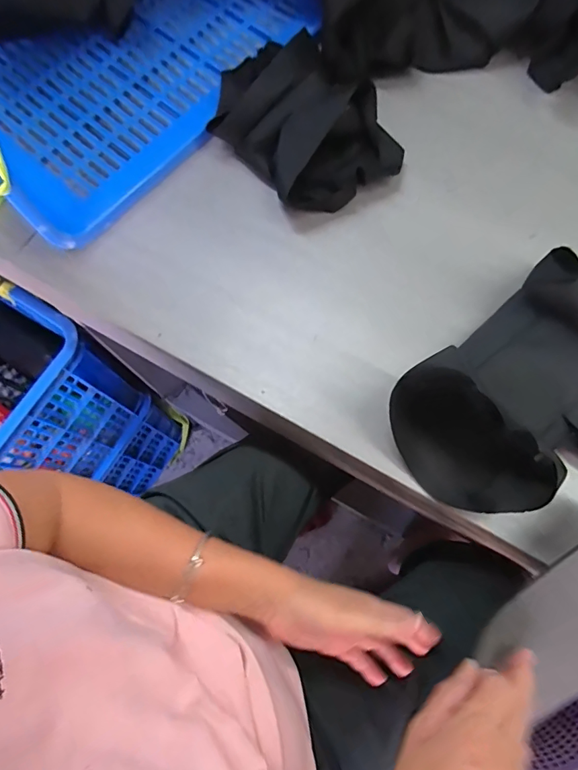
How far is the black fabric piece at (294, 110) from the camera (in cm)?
50.6
